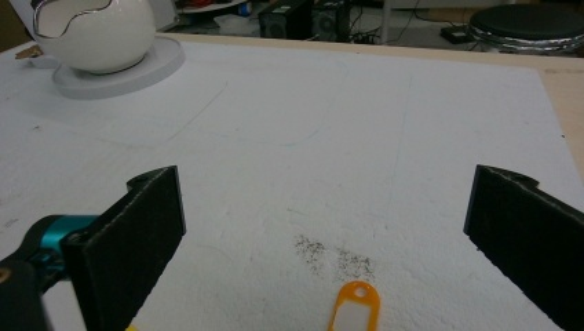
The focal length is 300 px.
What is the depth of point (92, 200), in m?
0.23
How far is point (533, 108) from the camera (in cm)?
26.9
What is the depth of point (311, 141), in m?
0.26
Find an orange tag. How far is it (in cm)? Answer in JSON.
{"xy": [356, 313], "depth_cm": 15.3}
